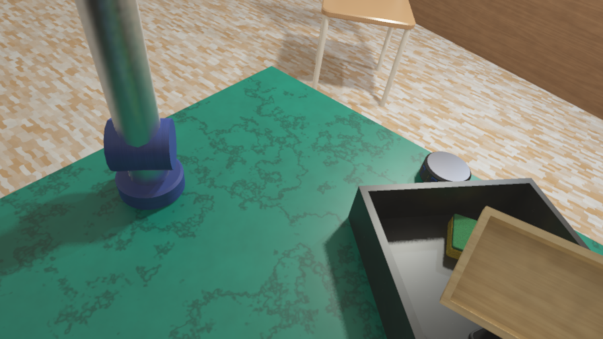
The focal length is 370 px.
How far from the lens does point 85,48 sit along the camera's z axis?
79.64 inches

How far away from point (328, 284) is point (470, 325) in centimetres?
19.3

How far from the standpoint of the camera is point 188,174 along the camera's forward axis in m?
0.613

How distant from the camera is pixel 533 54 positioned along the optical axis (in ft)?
7.640

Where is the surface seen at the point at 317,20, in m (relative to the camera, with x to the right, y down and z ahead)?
(0.116, -1.089, 2.677)

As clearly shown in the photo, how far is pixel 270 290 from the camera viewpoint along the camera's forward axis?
0.487 meters

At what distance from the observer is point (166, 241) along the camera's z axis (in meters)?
0.520

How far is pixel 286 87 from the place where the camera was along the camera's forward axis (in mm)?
837

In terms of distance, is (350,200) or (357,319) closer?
(357,319)

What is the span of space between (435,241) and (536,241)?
0.163 metres

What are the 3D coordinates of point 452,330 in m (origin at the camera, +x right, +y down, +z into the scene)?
(0.196, 0.210, 0.476)

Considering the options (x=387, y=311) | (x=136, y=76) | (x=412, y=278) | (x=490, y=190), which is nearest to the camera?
(x=136, y=76)

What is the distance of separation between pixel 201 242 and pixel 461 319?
37.1 cm

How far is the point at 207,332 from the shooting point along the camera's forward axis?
1.442ft

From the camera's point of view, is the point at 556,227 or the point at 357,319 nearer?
the point at 357,319

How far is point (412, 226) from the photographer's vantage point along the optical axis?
0.591 m

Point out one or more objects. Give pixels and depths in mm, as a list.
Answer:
- can (444, 168): 652 mm

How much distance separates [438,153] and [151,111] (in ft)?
1.627
